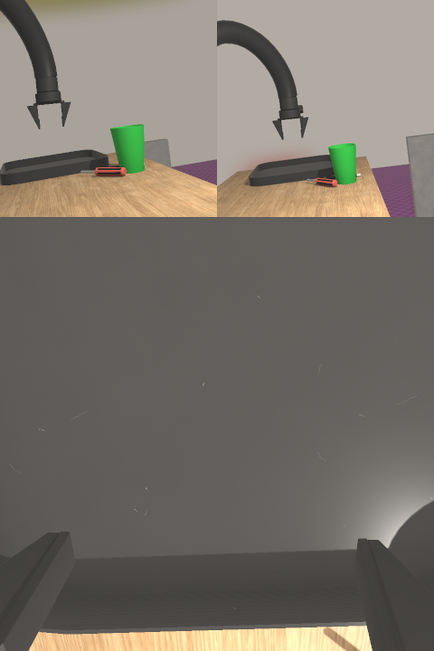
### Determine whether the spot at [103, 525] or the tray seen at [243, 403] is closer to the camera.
The tray seen at [243, 403].

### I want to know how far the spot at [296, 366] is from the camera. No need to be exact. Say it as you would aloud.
Twenty centimetres.

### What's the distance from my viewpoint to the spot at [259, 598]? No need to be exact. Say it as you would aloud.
Twenty-six centimetres.

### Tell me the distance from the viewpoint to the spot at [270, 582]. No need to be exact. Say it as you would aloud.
Twenty-six centimetres.

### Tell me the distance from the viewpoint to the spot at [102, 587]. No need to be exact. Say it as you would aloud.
Twenty-seven centimetres.

